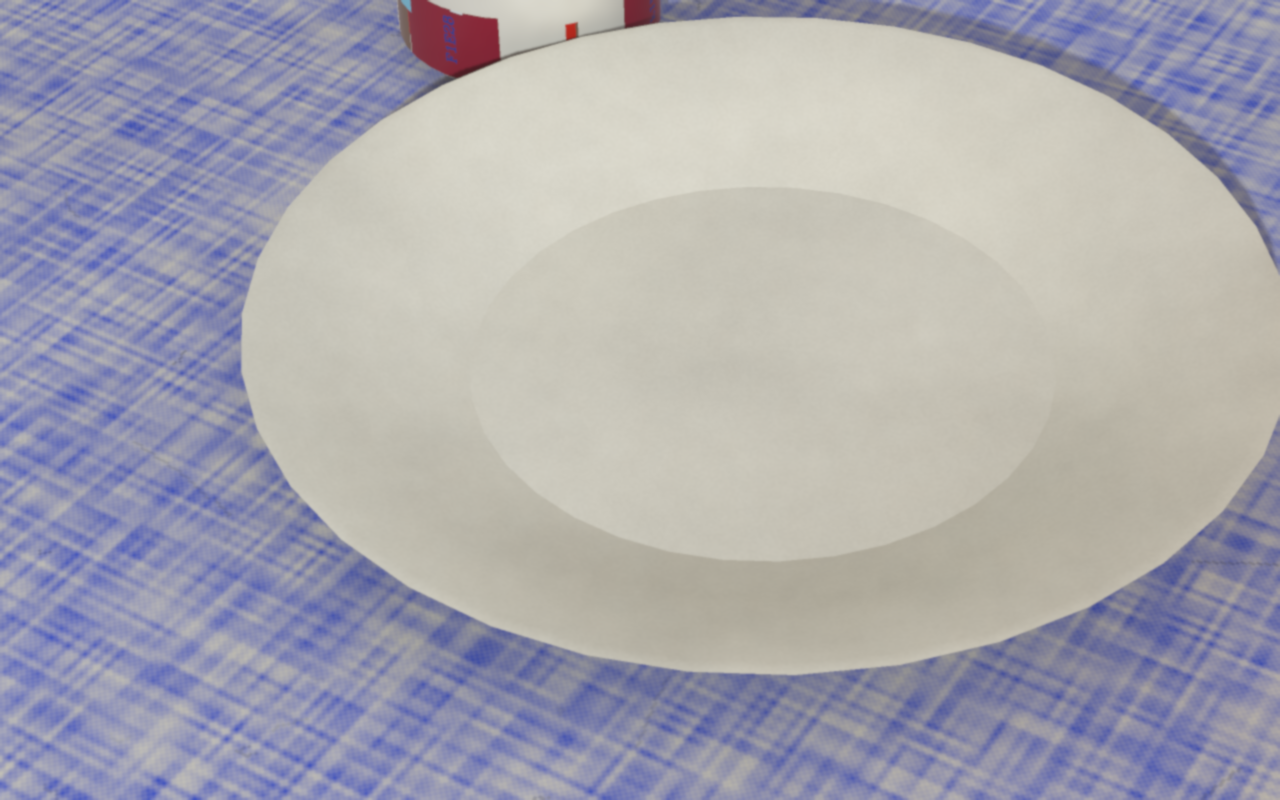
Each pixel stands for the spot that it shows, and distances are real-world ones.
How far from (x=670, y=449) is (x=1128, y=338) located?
0.103 meters

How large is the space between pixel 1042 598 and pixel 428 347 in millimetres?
154

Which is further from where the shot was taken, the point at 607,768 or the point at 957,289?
the point at 957,289

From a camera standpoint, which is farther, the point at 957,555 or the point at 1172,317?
the point at 1172,317

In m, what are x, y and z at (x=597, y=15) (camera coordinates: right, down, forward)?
(-0.010, -0.094, 0.648)

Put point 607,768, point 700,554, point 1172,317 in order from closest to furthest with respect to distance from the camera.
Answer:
point 607,768, point 700,554, point 1172,317

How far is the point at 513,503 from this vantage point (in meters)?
0.539

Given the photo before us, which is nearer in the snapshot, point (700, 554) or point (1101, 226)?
point (700, 554)

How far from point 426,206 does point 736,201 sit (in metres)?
0.073

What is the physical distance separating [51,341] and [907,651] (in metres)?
0.219

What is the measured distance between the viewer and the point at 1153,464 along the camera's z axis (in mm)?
531

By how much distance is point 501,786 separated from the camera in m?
0.490

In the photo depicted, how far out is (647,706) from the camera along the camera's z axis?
504 millimetres

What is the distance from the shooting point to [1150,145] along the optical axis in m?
0.605

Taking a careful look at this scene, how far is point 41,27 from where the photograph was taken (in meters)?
0.693

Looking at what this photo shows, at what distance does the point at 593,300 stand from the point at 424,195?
4.9 cm

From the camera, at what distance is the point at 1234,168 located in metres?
0.632

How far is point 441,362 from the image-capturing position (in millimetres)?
575

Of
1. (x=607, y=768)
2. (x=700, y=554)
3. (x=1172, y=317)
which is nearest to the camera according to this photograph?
(x=607, y=768)

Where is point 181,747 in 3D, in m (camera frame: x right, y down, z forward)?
(-0.086, 0.066, 0.499)

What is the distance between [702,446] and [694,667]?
0.269ft

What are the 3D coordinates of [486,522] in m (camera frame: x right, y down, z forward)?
(-0.031, 0.024, 0.529)

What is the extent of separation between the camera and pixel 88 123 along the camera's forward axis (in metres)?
0.659
